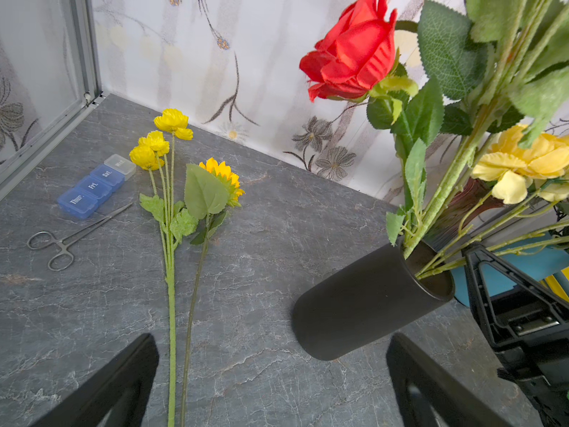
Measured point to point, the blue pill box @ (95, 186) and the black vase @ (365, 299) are 38.7 cm apart.
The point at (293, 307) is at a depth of 38.9 cm.
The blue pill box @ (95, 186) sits 33.0 cm from the camera.
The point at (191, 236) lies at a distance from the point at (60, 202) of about 17.3 cm.
